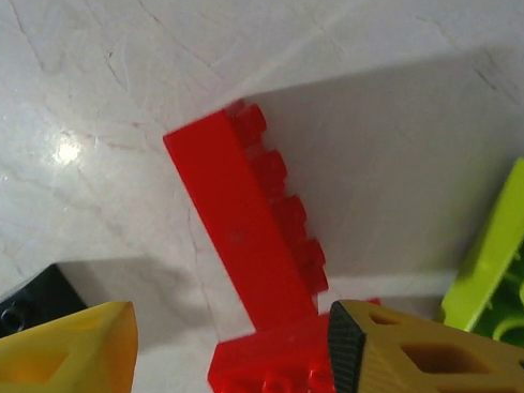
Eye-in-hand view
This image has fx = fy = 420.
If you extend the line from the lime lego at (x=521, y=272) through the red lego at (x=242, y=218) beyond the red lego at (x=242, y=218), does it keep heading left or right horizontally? left
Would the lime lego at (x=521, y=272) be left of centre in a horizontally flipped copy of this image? yes
